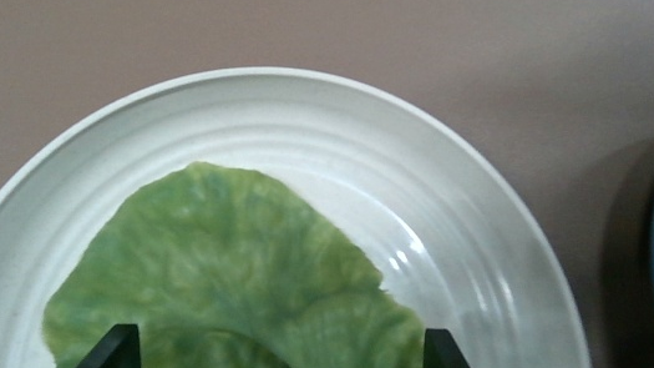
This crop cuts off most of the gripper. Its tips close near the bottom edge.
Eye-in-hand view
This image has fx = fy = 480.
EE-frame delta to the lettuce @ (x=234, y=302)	1.5cm to the left / 2.0cm up / 0.6cm back
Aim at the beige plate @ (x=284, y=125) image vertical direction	up
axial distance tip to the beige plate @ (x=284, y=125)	2.8cm
